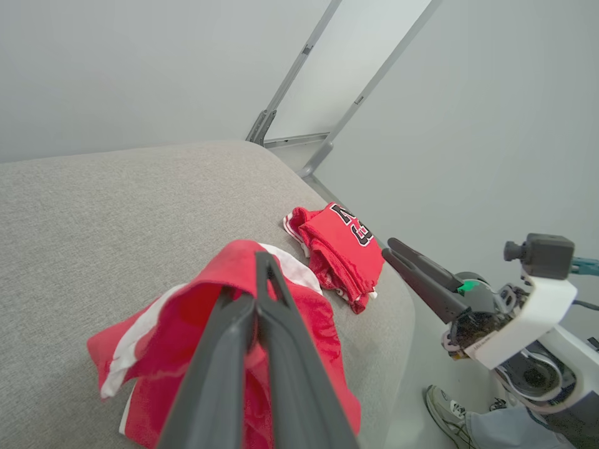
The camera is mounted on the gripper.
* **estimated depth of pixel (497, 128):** 969 mm
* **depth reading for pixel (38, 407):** 165 mm
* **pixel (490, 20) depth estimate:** 920 mm
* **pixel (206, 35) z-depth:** 739 mm
